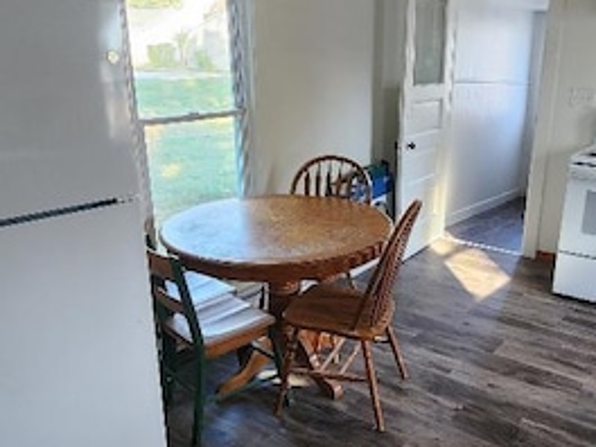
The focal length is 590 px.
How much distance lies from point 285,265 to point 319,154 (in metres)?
1.72

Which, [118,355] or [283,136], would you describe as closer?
[118,355]

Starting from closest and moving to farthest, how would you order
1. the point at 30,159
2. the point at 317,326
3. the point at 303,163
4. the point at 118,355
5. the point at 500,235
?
1. the point at 30,159
2. the point at 118,355
3. the point at 317,326
4. the point at 303,163
5. the point at 500,235

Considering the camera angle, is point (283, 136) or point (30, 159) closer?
point (30, 159)

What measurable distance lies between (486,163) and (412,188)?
1.64 m

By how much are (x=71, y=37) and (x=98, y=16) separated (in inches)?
3.9

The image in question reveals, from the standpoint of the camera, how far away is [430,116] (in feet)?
14.0

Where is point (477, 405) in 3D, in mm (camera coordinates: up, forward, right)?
(-827, 2541, 829)

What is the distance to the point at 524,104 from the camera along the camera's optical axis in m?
5.96

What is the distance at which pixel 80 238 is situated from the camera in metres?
1.78

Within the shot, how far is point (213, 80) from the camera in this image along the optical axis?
10.6 ft

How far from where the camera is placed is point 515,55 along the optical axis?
18.2 ft

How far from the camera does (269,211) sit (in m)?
2.86

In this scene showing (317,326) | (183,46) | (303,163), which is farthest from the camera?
(303,163)

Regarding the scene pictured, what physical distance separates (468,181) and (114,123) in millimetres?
4075

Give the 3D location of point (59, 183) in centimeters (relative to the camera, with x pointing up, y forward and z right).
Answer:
(10, 171, -63)

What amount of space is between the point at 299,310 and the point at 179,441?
0.72m

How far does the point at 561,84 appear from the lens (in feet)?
12.8

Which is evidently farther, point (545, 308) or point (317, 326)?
point (545, 308)

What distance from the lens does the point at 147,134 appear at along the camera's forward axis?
2.98 m

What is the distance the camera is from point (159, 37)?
2955mm

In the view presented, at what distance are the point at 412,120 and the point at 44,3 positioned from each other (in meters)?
2.84

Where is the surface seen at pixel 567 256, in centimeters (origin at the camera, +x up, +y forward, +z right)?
(-21, 350, 173)
